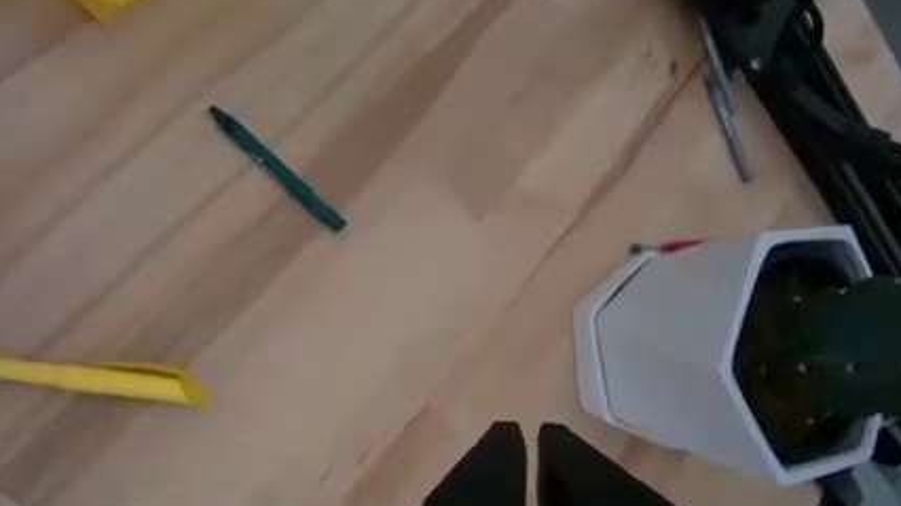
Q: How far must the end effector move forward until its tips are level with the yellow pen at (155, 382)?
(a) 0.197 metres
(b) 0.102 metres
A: (a) 0.197 metres
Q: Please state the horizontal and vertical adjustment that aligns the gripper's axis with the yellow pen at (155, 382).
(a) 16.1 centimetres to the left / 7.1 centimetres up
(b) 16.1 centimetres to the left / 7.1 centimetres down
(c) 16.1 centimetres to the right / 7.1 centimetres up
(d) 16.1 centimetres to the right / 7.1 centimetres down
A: (b) 16.1 centimetres to the left / 7.1 centimetres down
